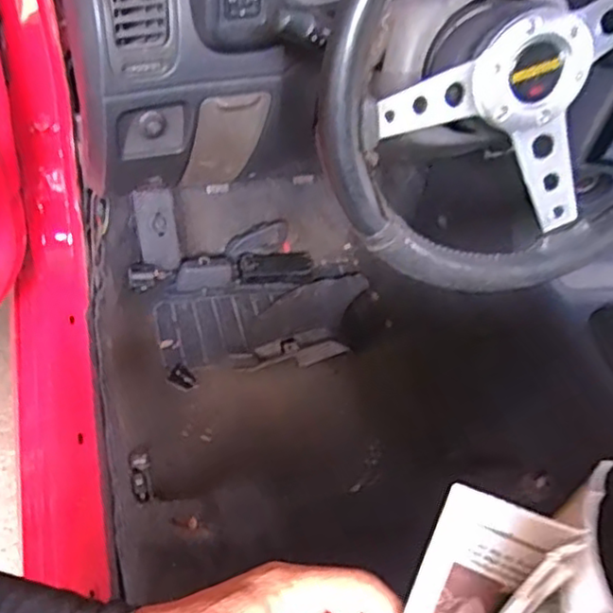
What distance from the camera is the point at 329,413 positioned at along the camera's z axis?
1061 millimetres

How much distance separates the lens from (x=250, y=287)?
1210 mm

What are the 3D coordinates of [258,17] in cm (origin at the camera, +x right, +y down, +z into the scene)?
(-5.5, -26.6, 64.8)

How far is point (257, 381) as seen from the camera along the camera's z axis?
1.08m

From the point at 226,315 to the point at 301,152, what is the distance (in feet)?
1.30

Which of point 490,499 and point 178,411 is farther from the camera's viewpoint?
point 178,411

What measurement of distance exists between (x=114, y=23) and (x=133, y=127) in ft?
0.35

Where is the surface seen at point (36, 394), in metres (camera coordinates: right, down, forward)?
(-0.422, 0.137, 0.936)

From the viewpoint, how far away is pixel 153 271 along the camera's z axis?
46.59 inches

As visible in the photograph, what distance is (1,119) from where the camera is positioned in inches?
30.66

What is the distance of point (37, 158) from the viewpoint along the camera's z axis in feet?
3.02

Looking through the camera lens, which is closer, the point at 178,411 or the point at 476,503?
the point at 476,503

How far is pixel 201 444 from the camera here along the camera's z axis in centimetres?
99.3

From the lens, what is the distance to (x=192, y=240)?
128.1 cm

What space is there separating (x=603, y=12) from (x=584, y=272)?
1.670 ft

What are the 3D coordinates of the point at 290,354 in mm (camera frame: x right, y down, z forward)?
(-39, 83, 1102)

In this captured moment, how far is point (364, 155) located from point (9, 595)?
41.2 cm

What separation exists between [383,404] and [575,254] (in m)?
0.48

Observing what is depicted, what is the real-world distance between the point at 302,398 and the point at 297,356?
0.07 metres

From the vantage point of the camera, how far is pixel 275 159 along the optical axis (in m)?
0.85
